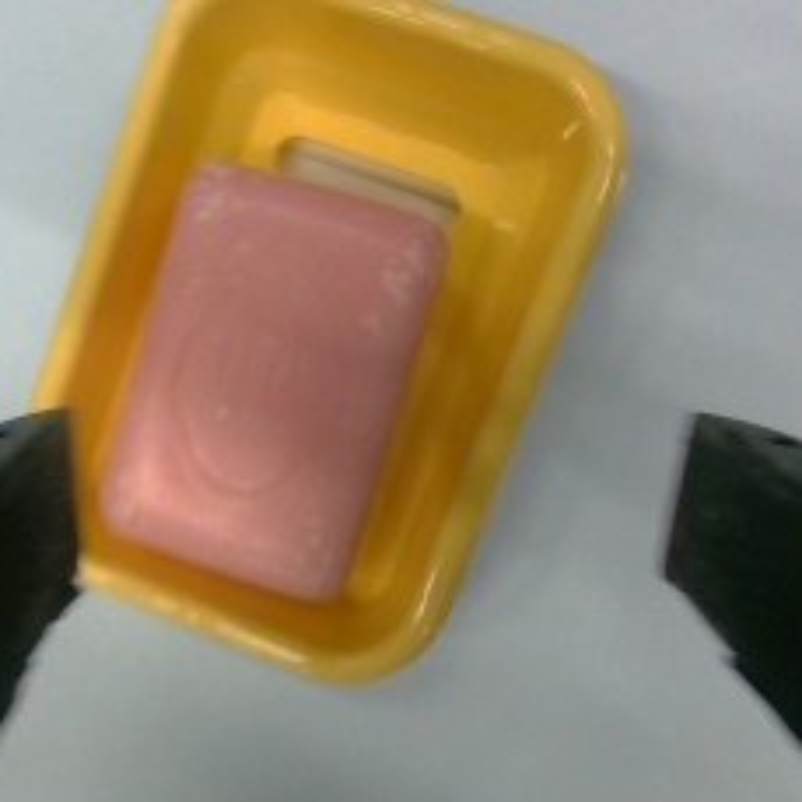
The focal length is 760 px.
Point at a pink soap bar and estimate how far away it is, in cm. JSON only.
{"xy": [274, 404], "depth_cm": 14.2}
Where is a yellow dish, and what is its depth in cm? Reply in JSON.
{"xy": [537, 225], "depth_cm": 15.2}
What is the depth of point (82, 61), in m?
0.19
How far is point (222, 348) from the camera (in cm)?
14.3
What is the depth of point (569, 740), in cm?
18.1
